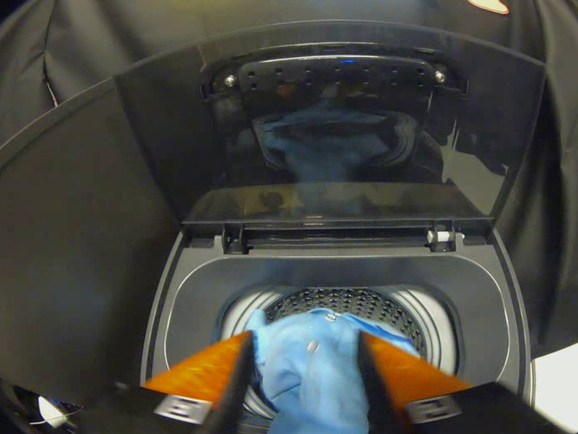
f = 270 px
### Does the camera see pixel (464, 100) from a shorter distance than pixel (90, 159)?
yes

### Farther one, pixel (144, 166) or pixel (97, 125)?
pixel (144, 166)

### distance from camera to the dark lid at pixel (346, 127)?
206 mm

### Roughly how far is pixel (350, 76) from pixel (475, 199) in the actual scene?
188 mm

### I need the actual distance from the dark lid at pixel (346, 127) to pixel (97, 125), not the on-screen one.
238 mm

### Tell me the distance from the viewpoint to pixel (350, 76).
172 mm

